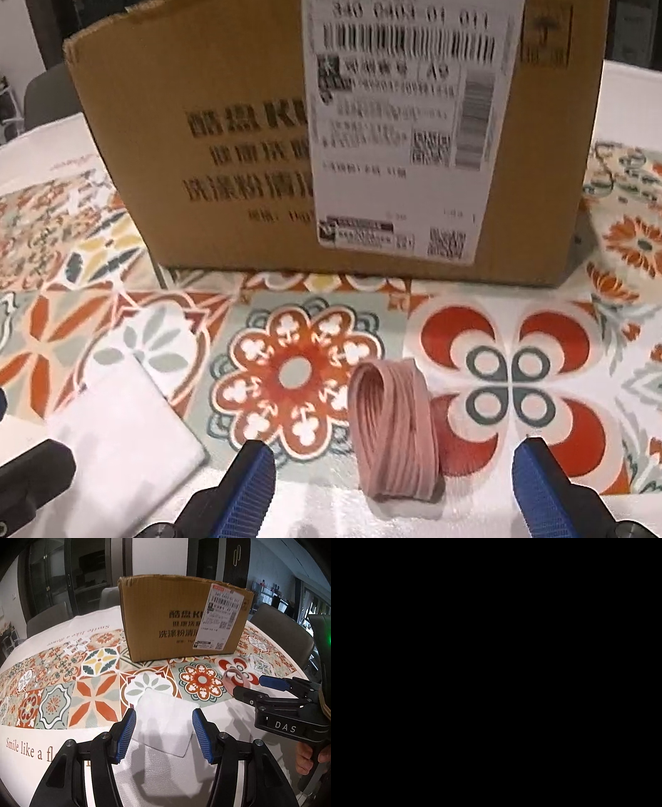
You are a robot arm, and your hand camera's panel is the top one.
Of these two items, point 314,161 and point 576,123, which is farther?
point 314,161

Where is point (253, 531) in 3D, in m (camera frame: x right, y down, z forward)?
(-0.021, 0.063, 0.093)

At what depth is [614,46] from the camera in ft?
8.095

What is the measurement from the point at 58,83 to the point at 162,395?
88.3 centimetres

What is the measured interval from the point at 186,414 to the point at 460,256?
5.59 inches

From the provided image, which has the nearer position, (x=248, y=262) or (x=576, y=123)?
(x=576, y=123)

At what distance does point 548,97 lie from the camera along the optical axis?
0.436 ft

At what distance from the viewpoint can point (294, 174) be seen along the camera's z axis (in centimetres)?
18.7

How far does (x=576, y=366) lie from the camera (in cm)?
16.1

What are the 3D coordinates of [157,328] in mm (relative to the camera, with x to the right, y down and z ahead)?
(-95, 29, 224)

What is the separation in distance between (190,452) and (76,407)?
0.264 feet

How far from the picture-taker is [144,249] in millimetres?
286

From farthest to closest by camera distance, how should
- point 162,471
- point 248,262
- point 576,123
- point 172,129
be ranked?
point 248,262, point 172,129, point 162,471, point 576,123

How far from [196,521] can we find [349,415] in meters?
0.087

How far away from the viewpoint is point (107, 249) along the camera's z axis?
0.299 m

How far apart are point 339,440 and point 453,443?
4.3 centimetres

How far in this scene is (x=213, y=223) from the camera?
0.722 feet

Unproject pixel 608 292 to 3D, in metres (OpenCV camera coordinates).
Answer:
(0.137, 0.008, 0.187)

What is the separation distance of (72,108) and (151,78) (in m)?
0.789

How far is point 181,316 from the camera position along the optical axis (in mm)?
228

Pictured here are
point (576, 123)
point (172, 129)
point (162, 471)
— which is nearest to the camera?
point (576, 123)

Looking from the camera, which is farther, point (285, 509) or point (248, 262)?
point (248, 262)

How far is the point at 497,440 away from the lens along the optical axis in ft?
0.476
